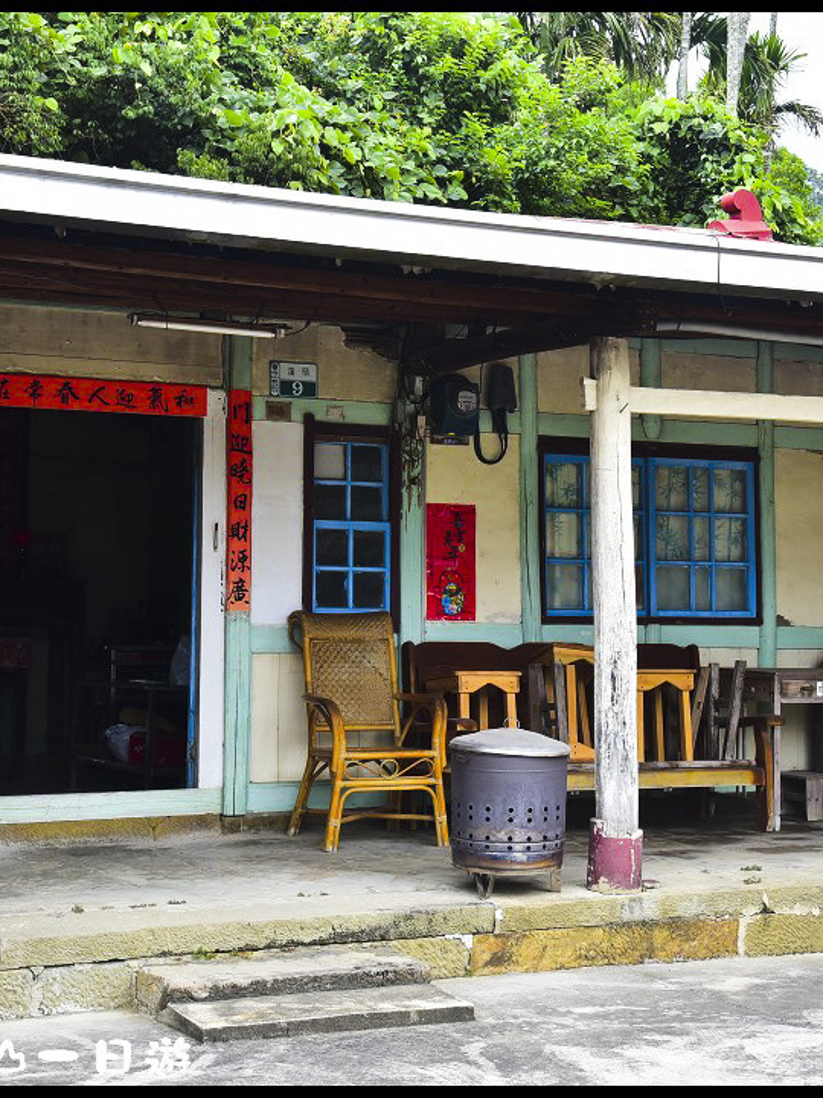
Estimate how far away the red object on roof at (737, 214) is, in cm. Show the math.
Endpoints: (707, 228), (770, 228)
True span ~ 25.6 cm
Span in the image = 770 - 707 = 63 px
Focal length ~ 1530 px
Depth = focal length * true span / span in the image = 1530 * 25.6 / 63 = 621.7 cm
